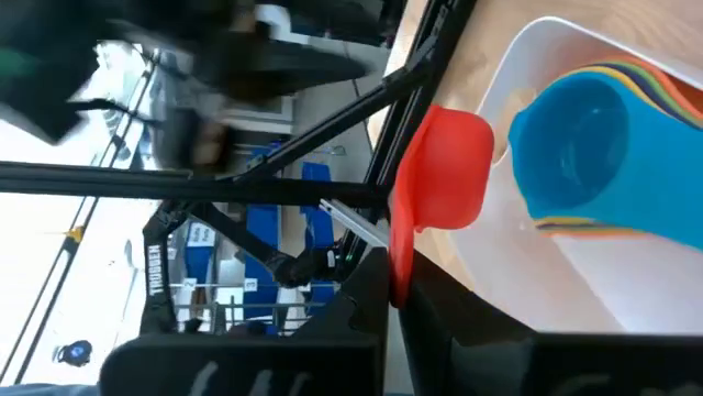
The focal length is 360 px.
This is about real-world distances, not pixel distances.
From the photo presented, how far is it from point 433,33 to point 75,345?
12.712 feet

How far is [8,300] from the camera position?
2.391 meters

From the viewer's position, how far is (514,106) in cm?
21.3

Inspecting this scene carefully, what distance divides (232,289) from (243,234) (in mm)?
2592

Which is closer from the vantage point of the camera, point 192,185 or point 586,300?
point 586,300

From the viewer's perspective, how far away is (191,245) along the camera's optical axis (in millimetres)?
3019

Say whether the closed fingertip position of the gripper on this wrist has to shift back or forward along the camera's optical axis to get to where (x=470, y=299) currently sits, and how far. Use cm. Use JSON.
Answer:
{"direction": "back", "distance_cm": 3.9}

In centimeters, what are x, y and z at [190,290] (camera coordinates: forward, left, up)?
(291.9, 133.5, -74.4)

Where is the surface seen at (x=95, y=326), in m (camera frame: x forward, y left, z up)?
(3.122, 2.284, -1.112)

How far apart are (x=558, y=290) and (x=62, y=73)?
0.339m

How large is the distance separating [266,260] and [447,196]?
630mm

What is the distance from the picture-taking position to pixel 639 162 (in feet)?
0.418

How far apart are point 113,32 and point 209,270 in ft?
10.027

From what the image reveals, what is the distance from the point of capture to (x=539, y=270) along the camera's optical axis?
26.3 cm

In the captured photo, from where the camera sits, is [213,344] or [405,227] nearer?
[213,344]

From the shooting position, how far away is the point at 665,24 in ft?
0.611

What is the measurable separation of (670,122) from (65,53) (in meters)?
0.287

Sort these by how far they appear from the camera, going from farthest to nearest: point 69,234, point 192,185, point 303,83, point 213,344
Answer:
point 69,234 → point 192,185 → point 303,83 → point 213,344

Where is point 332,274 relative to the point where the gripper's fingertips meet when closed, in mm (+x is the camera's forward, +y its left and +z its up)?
(626, 52, -134)

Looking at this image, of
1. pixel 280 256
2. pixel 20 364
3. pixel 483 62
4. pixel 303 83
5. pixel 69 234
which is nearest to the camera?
pixel 303 83

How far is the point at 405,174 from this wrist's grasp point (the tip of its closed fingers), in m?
0.029

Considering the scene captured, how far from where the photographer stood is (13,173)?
0.430 meters

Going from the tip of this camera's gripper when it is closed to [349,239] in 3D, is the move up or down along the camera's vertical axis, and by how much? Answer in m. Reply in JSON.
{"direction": "down", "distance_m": 0.059}

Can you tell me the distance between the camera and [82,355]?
300.3 cm

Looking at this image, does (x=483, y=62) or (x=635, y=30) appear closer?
(x=635, y=30)

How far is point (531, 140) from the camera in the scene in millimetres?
179

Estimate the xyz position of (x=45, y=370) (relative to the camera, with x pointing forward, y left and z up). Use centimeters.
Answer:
(287.7, 250.3, -138.0)
